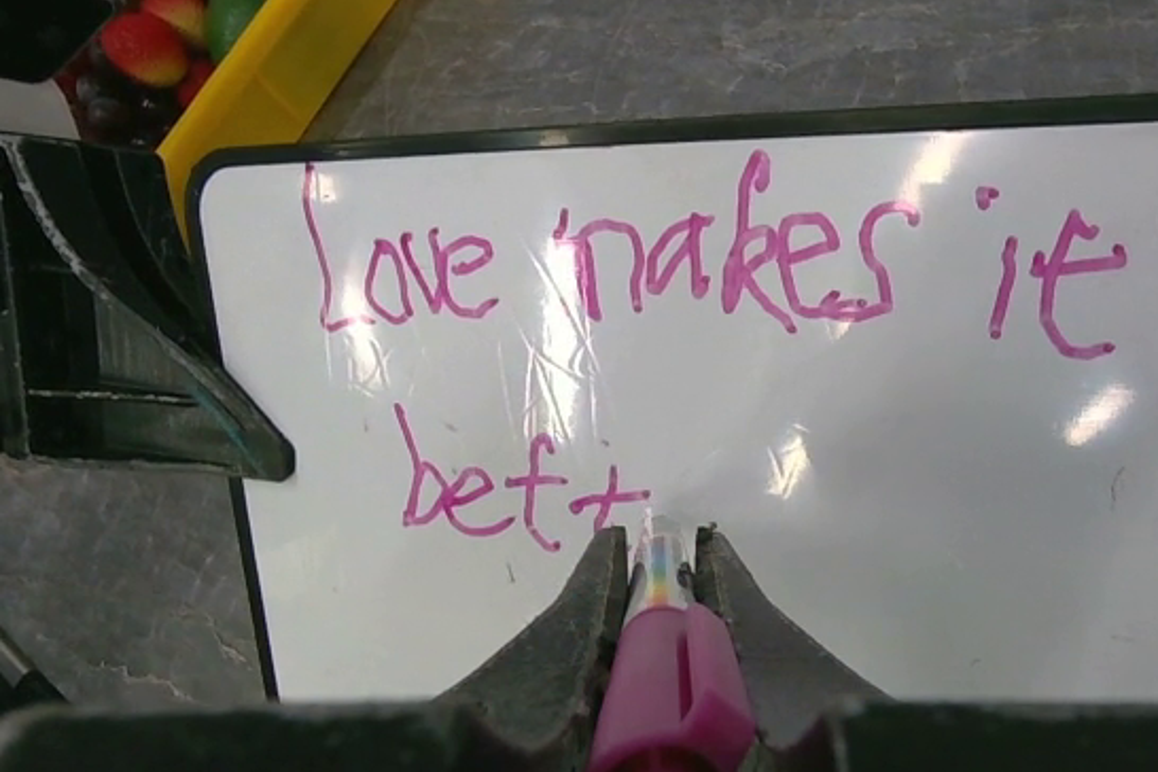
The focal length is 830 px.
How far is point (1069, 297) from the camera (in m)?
0.182
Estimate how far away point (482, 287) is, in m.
0.231
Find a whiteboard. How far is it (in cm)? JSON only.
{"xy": [940, 359], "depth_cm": 19.4}
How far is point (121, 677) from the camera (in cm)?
38.0
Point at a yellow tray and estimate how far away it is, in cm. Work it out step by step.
Location: (261, 98)
Opposite edges: (242, 35), (326, 97)
Span in pixels = √((326 - 242)² + (97 - 35)²) = 104 px
Real span ≈ 5.9 cm
Distance from the camera = focal length × real span / span in pixels = 830 × 5.9 / 104 = 47.1 cm
